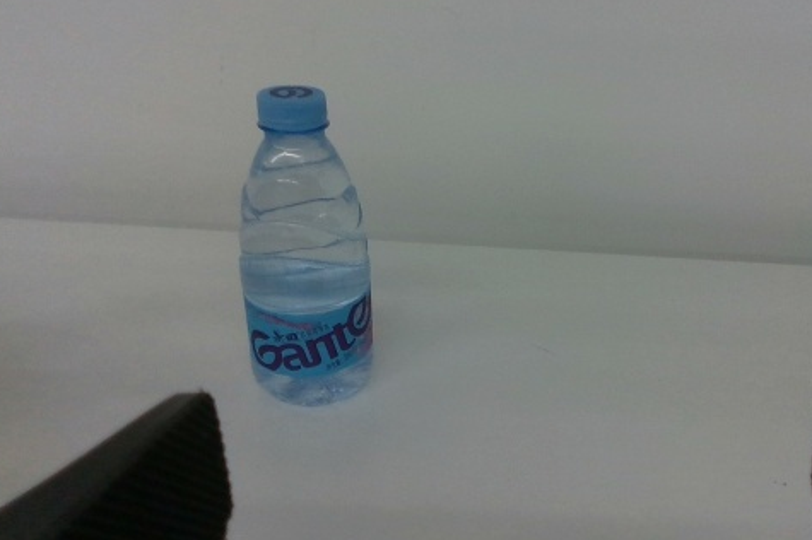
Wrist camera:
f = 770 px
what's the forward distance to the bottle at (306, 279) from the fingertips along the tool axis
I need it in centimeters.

Roughly 26.4 centimeters ahead of the tips.

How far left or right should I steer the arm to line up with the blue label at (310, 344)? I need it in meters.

Just about 0.103 meters to the left.

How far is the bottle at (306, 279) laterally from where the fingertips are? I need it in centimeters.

For the bottle at (306, 279): 10.2 centimeters to the left.

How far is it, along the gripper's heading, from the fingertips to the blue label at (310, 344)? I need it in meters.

0.264 meters ahead.

